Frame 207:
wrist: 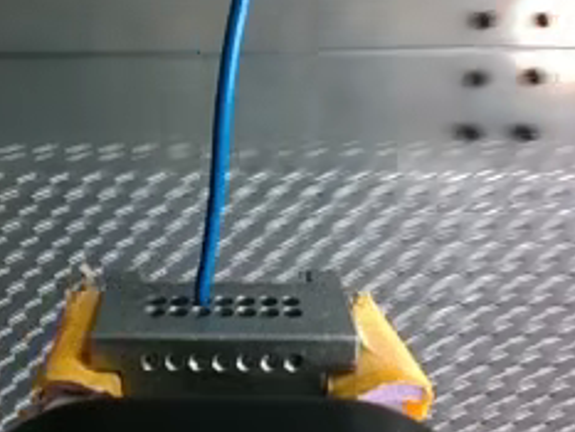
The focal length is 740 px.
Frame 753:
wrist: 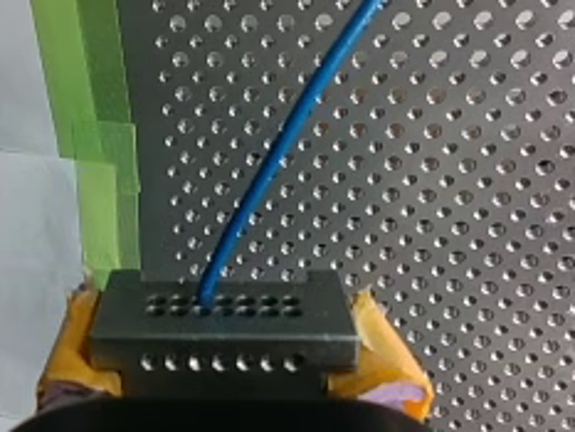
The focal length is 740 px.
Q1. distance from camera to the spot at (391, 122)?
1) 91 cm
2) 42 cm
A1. 2

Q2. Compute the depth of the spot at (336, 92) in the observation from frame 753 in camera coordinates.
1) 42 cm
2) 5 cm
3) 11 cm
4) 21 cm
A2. 1

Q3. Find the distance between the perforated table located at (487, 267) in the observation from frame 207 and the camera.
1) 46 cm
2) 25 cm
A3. 1

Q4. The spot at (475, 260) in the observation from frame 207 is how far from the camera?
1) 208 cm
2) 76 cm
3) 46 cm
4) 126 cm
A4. 3

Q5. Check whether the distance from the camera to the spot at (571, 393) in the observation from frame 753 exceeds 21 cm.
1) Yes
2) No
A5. 1

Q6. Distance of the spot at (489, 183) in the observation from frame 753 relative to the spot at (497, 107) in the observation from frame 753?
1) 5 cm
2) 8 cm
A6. 1

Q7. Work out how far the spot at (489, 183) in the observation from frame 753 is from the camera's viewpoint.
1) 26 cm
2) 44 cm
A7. 2

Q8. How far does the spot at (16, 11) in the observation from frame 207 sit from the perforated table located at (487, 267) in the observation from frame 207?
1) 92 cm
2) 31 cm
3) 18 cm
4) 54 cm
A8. 2

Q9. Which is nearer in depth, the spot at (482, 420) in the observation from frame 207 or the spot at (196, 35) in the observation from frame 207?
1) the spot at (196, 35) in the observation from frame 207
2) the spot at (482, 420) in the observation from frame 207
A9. 1

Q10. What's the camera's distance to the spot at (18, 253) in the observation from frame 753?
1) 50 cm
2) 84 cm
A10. 1

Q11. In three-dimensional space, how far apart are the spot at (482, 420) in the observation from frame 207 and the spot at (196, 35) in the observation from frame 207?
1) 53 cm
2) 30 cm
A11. 2

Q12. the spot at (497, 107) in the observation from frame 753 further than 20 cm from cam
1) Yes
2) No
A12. 1

